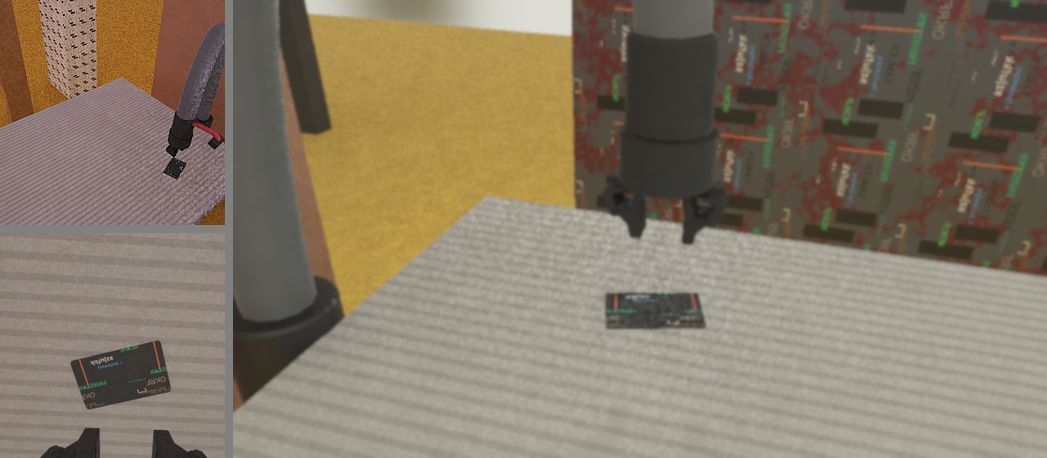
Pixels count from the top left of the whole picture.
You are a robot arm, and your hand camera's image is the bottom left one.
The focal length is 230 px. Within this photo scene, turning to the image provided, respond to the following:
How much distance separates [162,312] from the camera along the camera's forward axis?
0.199m

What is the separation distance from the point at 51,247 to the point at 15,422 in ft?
0.571

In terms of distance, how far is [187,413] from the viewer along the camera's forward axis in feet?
0.756

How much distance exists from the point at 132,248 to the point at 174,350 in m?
0.096

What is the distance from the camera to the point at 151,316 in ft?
0.658

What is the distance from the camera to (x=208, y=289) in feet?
0.621

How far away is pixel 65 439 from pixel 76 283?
16.1 centimetres

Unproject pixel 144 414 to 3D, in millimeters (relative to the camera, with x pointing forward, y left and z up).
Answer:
(234, -32, -69)

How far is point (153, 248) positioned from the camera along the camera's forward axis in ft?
0.598

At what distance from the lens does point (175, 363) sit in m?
0.213

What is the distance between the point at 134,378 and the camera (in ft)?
0.723

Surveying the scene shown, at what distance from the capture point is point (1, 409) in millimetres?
242

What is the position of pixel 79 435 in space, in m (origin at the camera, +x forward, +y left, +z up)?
(0.247, 0.033, -0.093)
